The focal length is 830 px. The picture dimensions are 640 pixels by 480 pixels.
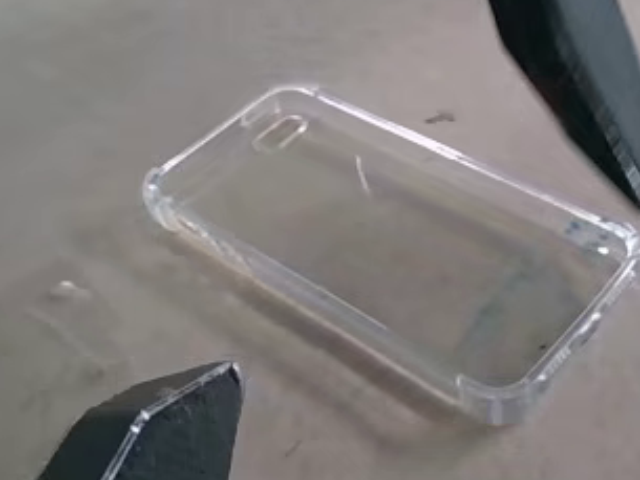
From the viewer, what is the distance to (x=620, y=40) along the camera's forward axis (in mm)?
151

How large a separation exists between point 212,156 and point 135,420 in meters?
0.177

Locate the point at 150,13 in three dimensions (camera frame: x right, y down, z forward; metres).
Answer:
(-0.058, -0.078, 0.310)

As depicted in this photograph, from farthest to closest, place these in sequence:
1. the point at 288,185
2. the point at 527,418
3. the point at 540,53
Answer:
the point at 288,185, the point at 527,418, the point at 540,53

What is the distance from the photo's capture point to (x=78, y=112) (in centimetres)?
27.3

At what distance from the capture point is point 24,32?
0.312m

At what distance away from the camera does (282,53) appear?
28.1cm

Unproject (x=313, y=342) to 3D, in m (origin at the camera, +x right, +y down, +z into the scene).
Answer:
(-0.001, 0.024, 0.196)

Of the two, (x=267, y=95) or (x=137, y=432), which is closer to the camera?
(x=137, y=432)

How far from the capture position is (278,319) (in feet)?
0.663

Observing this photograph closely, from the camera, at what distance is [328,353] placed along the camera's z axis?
7.59 inches

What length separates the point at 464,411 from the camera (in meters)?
0.175

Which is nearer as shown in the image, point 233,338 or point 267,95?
point 233,338

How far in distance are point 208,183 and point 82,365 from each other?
2.54 inches

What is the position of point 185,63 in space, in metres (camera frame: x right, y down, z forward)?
(-0.042, -0.056, 0.284)

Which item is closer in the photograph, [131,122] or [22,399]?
[22,399]

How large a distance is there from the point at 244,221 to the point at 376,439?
0.257 feet

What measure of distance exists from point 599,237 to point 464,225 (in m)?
0.035

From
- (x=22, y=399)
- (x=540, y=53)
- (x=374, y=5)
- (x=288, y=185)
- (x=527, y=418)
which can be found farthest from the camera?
(x=374, y=5)

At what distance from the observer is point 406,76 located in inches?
10.37

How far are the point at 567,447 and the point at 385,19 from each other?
0.172 meters

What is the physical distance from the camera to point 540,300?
7.64 inches

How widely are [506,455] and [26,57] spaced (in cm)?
21.7
